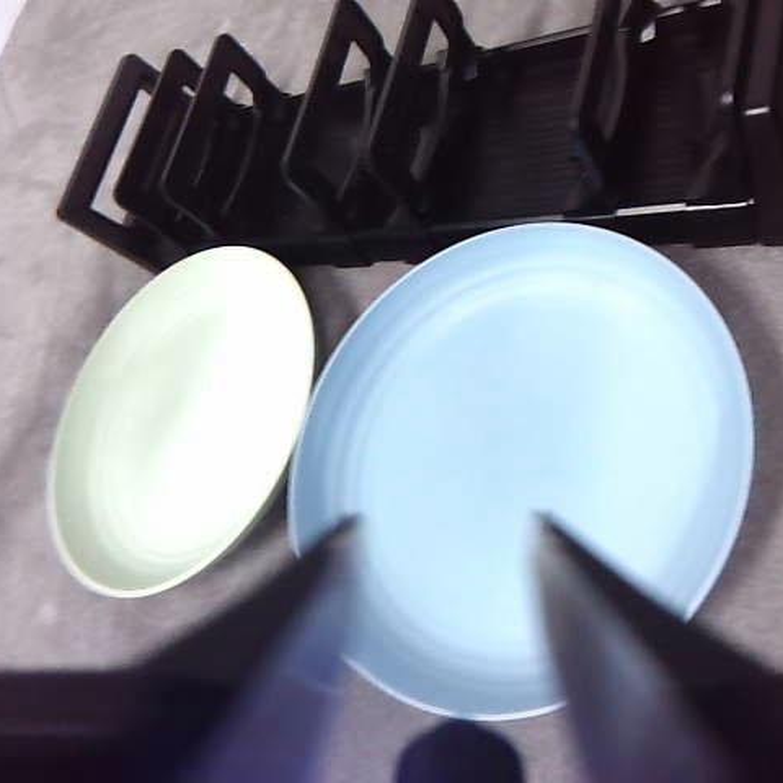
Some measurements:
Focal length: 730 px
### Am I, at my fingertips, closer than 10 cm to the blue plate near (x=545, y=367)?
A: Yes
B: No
B

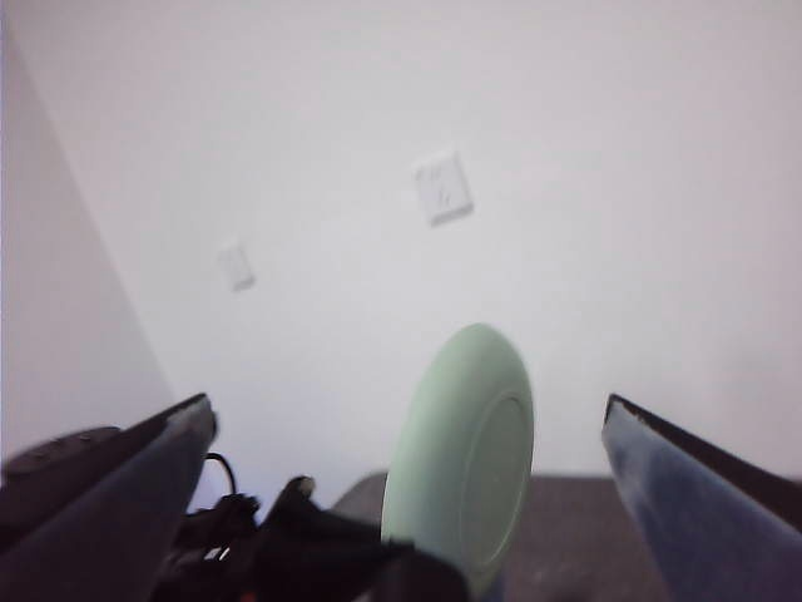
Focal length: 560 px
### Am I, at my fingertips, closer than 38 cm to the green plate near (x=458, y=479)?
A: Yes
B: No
A

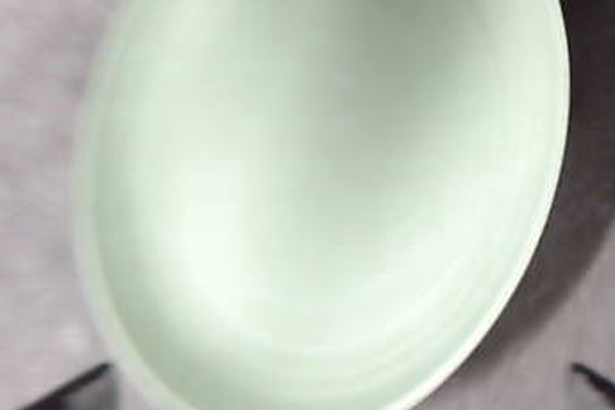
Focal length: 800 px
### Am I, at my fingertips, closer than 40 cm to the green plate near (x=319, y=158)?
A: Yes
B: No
A

